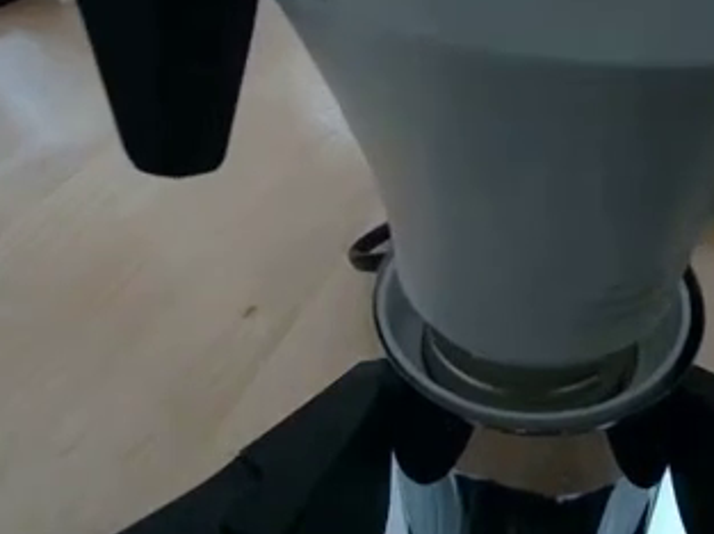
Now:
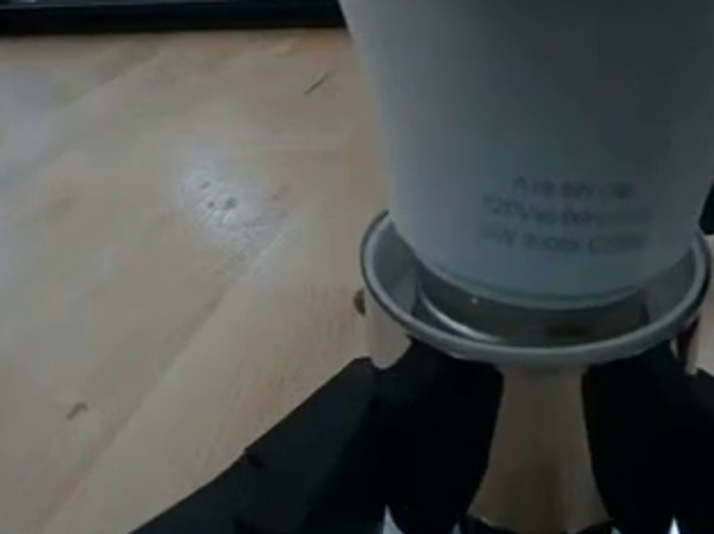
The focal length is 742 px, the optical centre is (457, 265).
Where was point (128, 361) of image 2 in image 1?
[287, 275]
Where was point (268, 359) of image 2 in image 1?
hidden
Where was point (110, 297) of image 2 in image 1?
[267, 215]
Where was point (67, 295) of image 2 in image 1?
[230, 210]
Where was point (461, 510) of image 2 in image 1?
moved
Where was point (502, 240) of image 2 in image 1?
moved
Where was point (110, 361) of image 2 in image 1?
[271, 274]
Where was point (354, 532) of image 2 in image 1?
on the gripper
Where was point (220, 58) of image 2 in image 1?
out of view
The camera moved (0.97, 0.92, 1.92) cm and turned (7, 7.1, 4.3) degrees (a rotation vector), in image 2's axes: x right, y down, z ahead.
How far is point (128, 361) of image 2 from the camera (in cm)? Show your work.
Match in image 1: (287, 275)
Lens distortion: small
Without the rotation = (287, 275) rotated by (-7, -7.1, -4.3) degrees = (189, 385)
Shift in x = 189 - 128 = 61 px
Pixels from centre = 189 - 457 = -268 px
Depth = (focal length * move right - pixels from centre * move ahead) / shift = (742 * 0.97 - (-268) * 1.92) / 61 = (719.74 - (-514.56)) / 61 = 1234.3 / 61 = 20.2 cm
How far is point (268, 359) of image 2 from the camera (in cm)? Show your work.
Match in image 1: hidden, so can't triangulate
Depth ~ 19.1 cm
